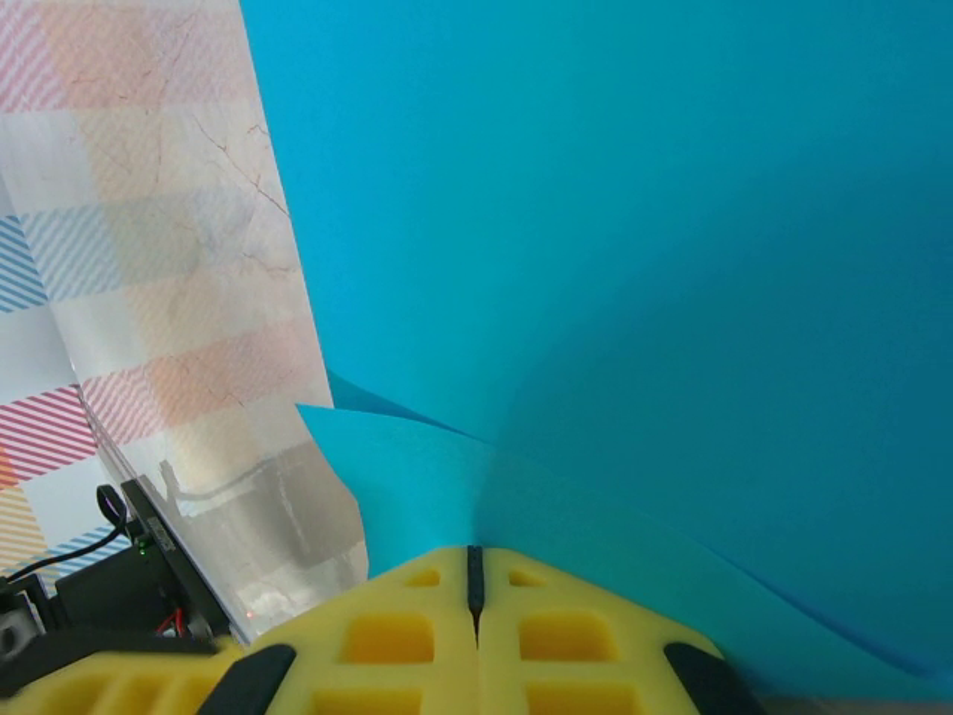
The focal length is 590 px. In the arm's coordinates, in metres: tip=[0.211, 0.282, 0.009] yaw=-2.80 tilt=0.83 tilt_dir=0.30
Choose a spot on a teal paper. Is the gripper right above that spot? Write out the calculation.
Teal paper: at (627, 242)
Spot straight below the gripper: (488, 574)
Offset right in the picture ≈ 0.021 m
Offset up in the picture ≈ 0.057 m
Picture right, in the arm's axes = (cos(yaw), sin(yaw)) = (cos(-2.80), sin(-2.80)) = (-0.942, -0.335)
Picture up, in the arm's axes = (-sin(yaw), cos(yaw)) = (0.335, -0.942)
Move = offset right · picture right + offset up · picture up = 0.021 · (-0.942, -0.335) + 0.057 · (0.335, -0.942) = (-0.001, -0.061) m
Goal = tip + move = (0.211, 0.282) + (-0.001, -0.061) = (0.210, 0.221) m
Length of the move = √((-0.001)² + (-0.061)²) = 0.061 m
Lined up (within 0.02 m)? 0.061 ≥ 0.02, so no
